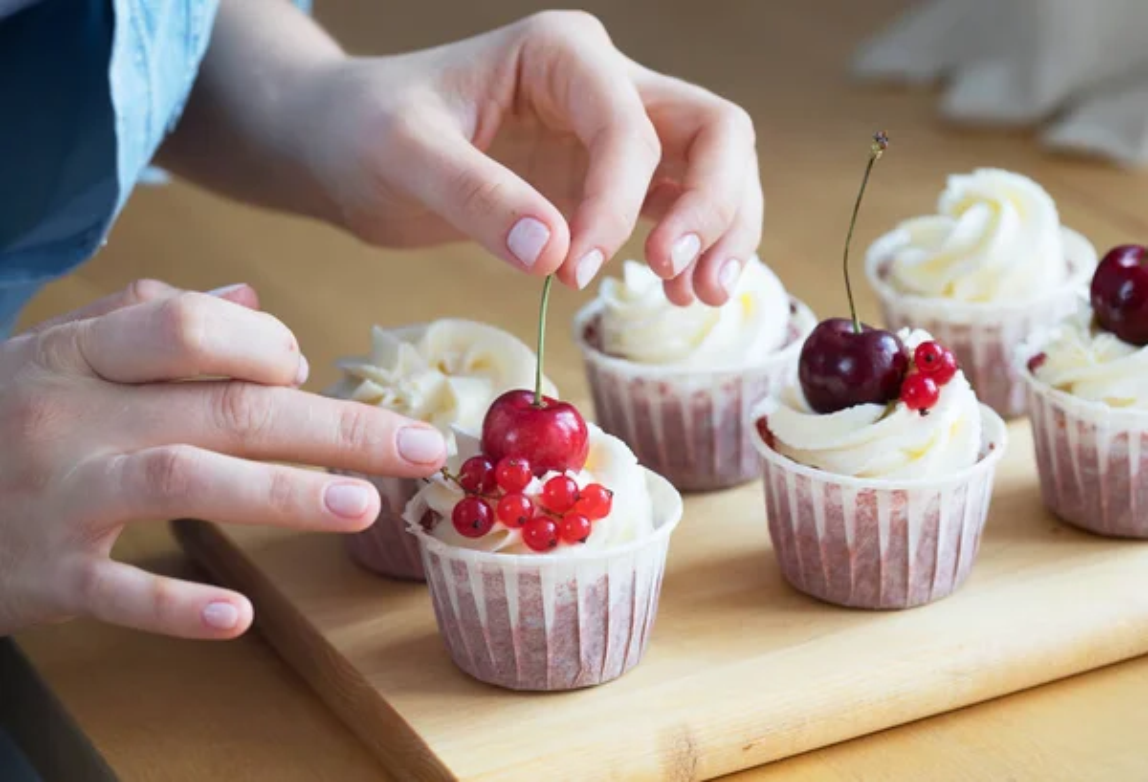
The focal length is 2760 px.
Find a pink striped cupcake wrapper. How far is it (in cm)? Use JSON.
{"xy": [551, 607], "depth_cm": 63.5}
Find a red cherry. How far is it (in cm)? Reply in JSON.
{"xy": [536, 433], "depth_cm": 63.5}
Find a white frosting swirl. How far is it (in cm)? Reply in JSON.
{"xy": [596, 471], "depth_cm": 65.1}
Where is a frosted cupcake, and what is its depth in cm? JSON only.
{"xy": [877, 463], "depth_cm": 67.0}
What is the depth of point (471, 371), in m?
0.711
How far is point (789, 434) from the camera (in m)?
0.686
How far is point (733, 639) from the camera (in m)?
0.659
